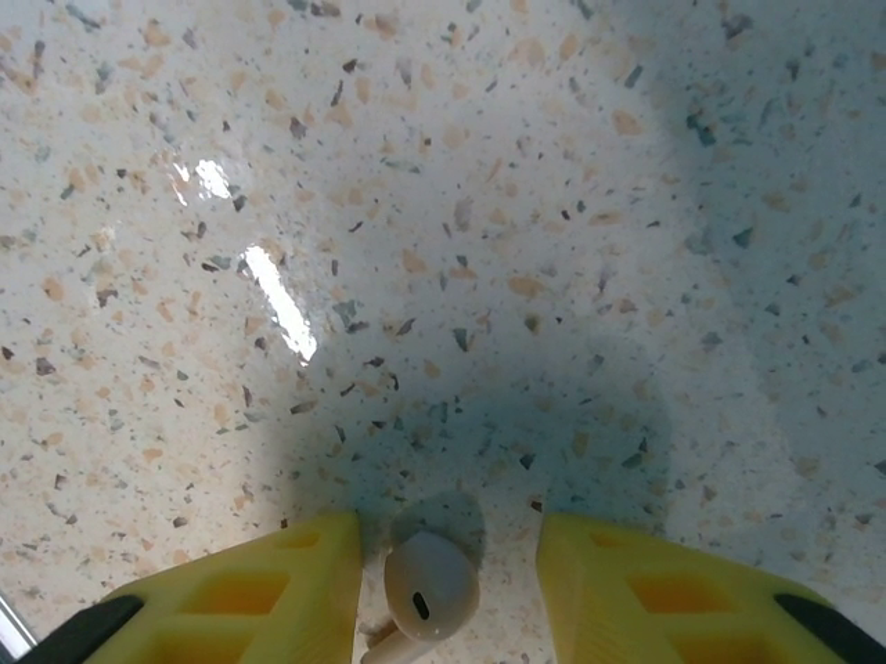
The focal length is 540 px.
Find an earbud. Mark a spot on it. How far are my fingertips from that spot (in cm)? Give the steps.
Where the fingertips would meet: pixel (453, 538), depth ≈ 9.3 cm
Earbud: pixel (432, 588), depth ≈ 8.5 cm
Forward = object depth − fingertip depth = 8.5 − 9.3 = -0.8 cm
Right of the fingertips ≈ -0.3 cm
Down from the fingertips ≈ 0.5 cm
Straight-line distance = √(forward² + right² + down²) = √((-0.8)² + (-0.3)² + 0.5²) = 1.0 cm
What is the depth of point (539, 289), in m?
0.080
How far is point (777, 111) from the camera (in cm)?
7.1
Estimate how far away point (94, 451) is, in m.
0.092
